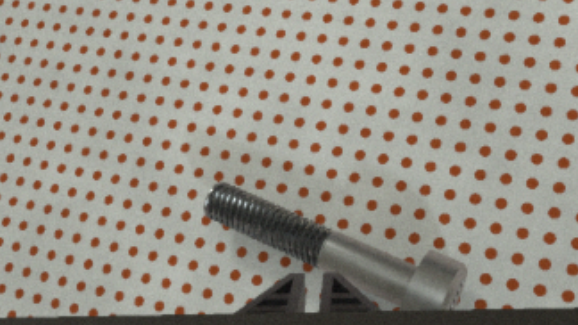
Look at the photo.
Tell me the distance from the viewpoint to pixel column 57, row 304. In cm, please.
Around 27.4 centimetres.

Tell me the distance from the viewpoint to the bolt at column 339, row 252. In cm, please.
Around 21.8 centimetres.

Tell me the distance from the viewpoint to pixel column 248, row 4. In cm, please.
Around 29.2 centimetres.

